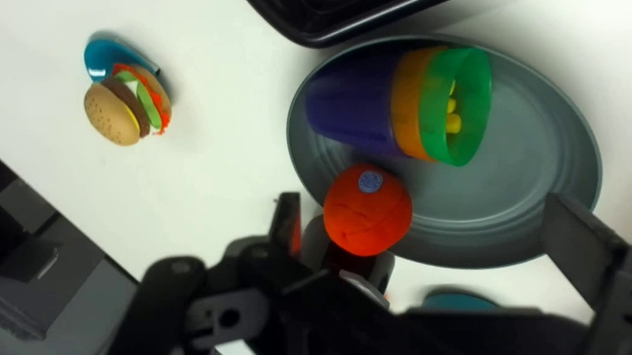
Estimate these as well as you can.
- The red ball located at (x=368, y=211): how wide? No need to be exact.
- about 8cm
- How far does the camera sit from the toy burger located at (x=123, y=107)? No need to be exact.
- about 43cm
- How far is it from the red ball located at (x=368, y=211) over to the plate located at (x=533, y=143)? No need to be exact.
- about 14cm
